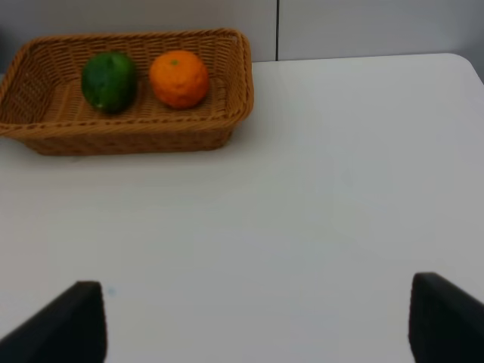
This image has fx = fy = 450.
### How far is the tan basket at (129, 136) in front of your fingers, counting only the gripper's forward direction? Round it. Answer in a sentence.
Projected onto the approach axis, the distance from the fingertips to the tan basket at (129, 136) comes to 39 centimeters.

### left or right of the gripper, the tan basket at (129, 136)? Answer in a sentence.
For alignment with the tan basket at (129, 136), the direction of travel is left.

